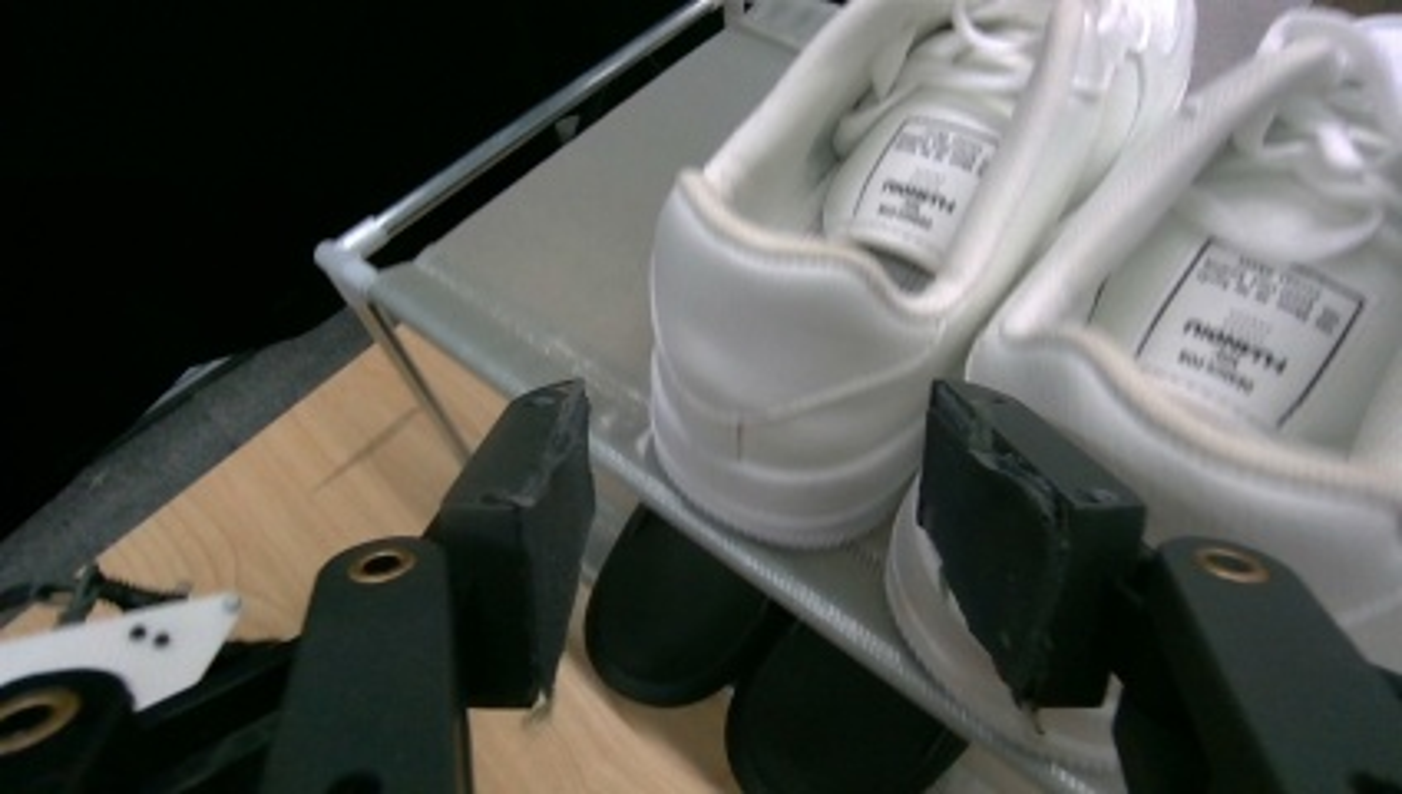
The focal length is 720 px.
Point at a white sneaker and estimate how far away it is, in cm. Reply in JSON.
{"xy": [821, 306], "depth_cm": 13.9}
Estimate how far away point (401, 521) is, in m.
0.438
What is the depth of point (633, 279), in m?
0.272
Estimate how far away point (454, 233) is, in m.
0.293
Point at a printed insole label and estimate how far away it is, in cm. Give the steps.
Location: (1248, 329)
Edges: (1214, 399), (1279, 269)
Apparent span = √((1279 - 1214)² + (399 - 269)²) = 145 px
Real span ≈ 3.5 cm
Distance from the camera = focal length · real span / apparent span = 720 · 3.5 / 145 = 17.4 cm
